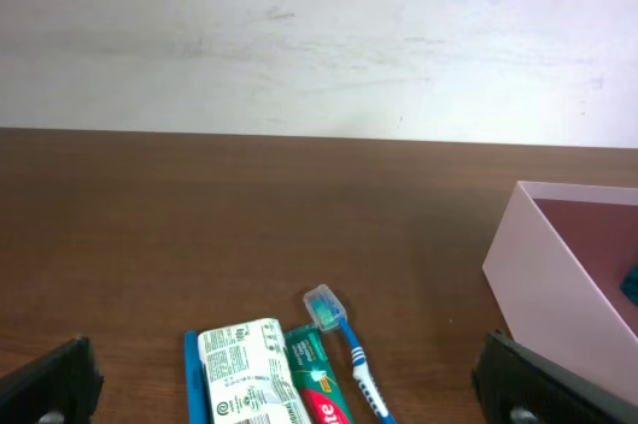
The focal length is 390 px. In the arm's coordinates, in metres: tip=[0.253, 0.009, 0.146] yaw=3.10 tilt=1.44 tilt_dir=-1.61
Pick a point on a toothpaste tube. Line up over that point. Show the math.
Toothpaste tube: pixel (315, 380)
Where the gripper would land: below the image
Error right in the image ≈ 0.019 m
Error up in the image ≈ 0.089 m
Image right, in the arm's axes = (cos(yaw), sin(yaw)) = (cos(3.10), sin(3.10)) = (-0.999, 0.042)
Image up, in the arm's axes = (-sin(yaw), cos(yaw)) = (-0.042, -0.999)
Move = error right × image right + error up × image up = 0.019 × (-0.999, 0.042) + 0.089 × (-0.042, -0.999) = (-0.023, -0.088) m
New position = tip + move = (0.253, 0.009) + (-0.023, -0.088) = (0.230, -0.079) m
Distance to move = √((-0.023)² + (-0.088)²) = 0.091 m
Lined up to begin with (within 0.02 m)? 0.091 ≥ 0.02, so no
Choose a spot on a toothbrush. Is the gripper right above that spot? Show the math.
Toothbrush: pixel (322, 305)
Where the gripper would land: below the image
Error right in the image ≈ 0.028 m
Error up in the image ≈ 0.154 m
Image right, in the arm's axes = (cos(yaw), sin(yaw)) = (cos(3.10), sin(3.10)) = (-0.999, 0.042)
Image up, in the arm's axes = (-sin(yaw), cos(yaw)) = (-0.042, -0.999)
Move = error right × image right + error up × image up = 0.028 × (-0.999, 0.042) + 0.154 × (-0.042, -0.999) = (-0.034, -0.153) m
New position = tip + move = (0.253, 0.009) + (-0.034, -0.153) = (0.219, -0.144) m
Distance to move = √((-0.034)² + (-0.153)²) = 0.157 m
Lined up (within 0.02 m)? 0.157 ≥ 0.02, so no
